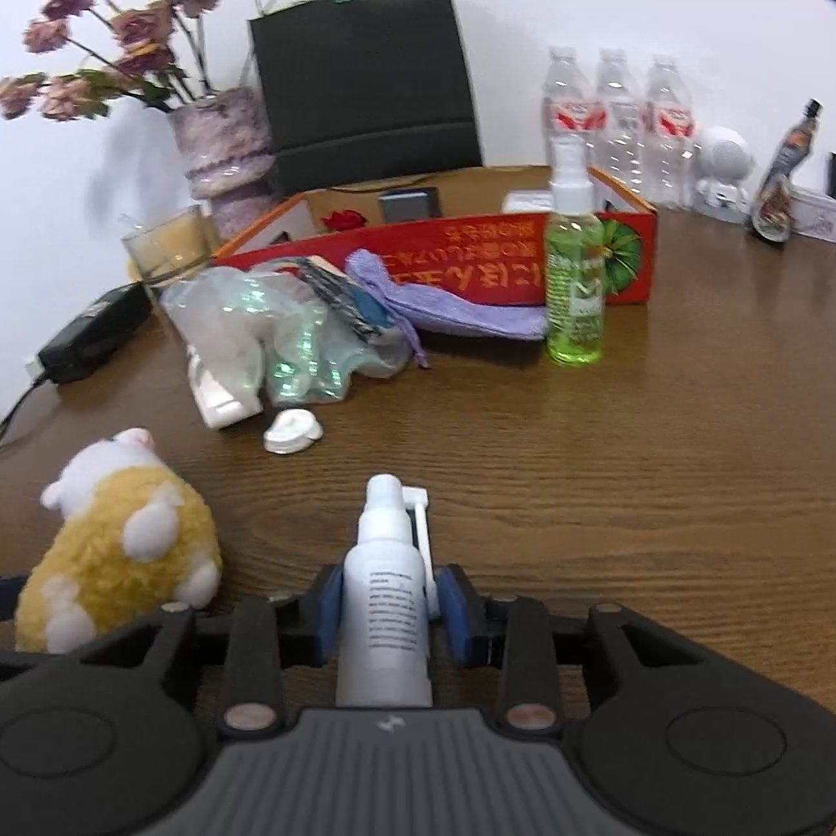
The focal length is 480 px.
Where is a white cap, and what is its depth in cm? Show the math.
Pixel: (292, 433)
Edges: (263, 438), (320, 423)
Apparent size = sqrt((320 - 263)^2 + (438 - 423)^2) = 59 px
Physical size: about 3.1 cm
Depth = focal length * physical size / apparent size = 480 * 3.1 / 59 = 25.2 cm
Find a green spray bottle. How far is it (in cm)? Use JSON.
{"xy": [574, 283], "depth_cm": 22.2}
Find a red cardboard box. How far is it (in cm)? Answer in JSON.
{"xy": [455, 258], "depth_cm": 29.8}
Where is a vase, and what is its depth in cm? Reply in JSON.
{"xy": [225, 155], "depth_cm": 49.7}
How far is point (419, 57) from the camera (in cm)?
38.4
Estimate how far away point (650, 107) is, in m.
0.408
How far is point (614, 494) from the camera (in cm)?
18.6
